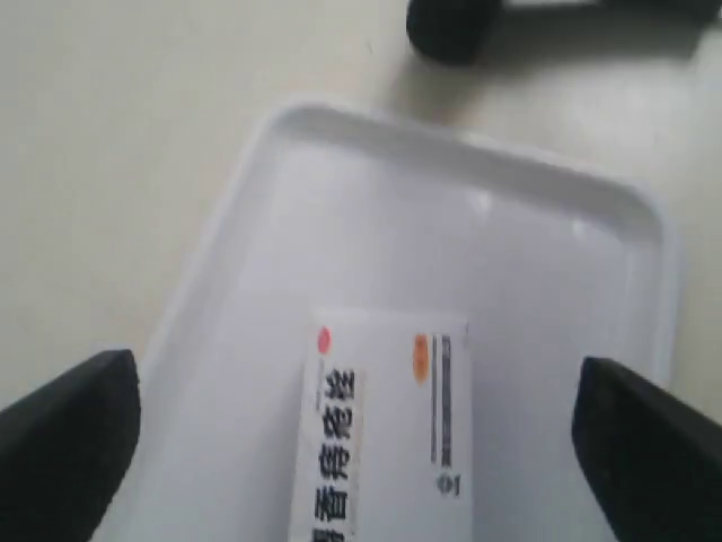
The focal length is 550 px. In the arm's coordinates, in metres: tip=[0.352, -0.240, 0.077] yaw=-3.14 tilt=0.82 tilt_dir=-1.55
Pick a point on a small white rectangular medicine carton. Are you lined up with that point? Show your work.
Small white rectangular medicine carton: pixel (384, 429)
Spot straight below the gripper: (367, 431)
Error right in the image ≈ 0.004 m
Error up in the image ≈ 0.000 m
Image right, in the arm's axes = (cos(yaw), sin(yaw)) = (cos(-3.14), sin(-3.14)) = (-1.000, -0.002)
Image up, in the arm's axes = (-sin(yaw), cos(yaw)) = (0.002, -1.000)
Move = error right * image right + error up * image up = 0.004 * (-1.000, -0.002) + 0.000 * (0.002, -1.000) = (-0.004, 0.000) m
New position = tip + move = (0.352, -0.240) + (-0.004, 0.000) = (0.348, -0.240) m
Length of the move = sqrt((-0.004)^2 + 0.000^2) = 0.004 m
Lined up (within 0.02 m)? 0.004 < 0.02, so yes
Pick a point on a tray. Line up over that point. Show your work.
Tray: pixel (632, 260)
Spot straight below the gripper: (367, 431)
Error right in the image ≈ 0.110 m
Error up in the image ≈ 0.074 m
Image right, in the arm's axes = (cos(yaw), sin(yaw)) = (cos(-3.14), sin(-3.14)) = (-1.000, -0.002)
Image up, in the arm's axes = (-sin(yaw), cos(yaw)) = (0.002, -1.000)
Move = error right * image right + error up * image up = 0.110 * (-1.000, -0.002) + 0.074 * (0.002, -1.000) = (-0.110, -0.074) m
New position = tip + move = (0.352, -0.240) + (-0.110, -0.074) = (0.242, -0.314) m
Length of the move = sqrt((-0.110)^2 + (-0.074)^2) = 0.133 m
Already lined up (within 0.02 m)? 0.133 >= 0.02, so no
